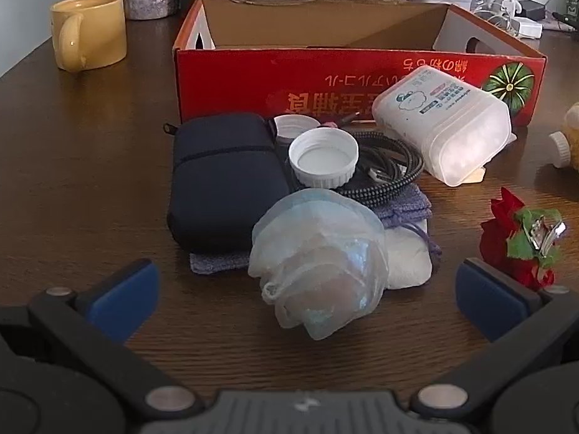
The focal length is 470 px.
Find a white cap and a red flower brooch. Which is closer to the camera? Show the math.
White cap: at (324, 157), depth ≈ 27.5 cm
Red flower brooch: at (523, 238), depth ≈ 21.6 cm
Comparison: 21.6 < 27.5
Answer: red flower brooch
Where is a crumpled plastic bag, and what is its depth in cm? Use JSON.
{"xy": [318, 263], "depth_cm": 17.9}
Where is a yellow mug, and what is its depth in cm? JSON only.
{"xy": [90, 32], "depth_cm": 48.7}
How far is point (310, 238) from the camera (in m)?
0.185
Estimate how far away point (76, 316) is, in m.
0.080
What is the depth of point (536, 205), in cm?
30.4
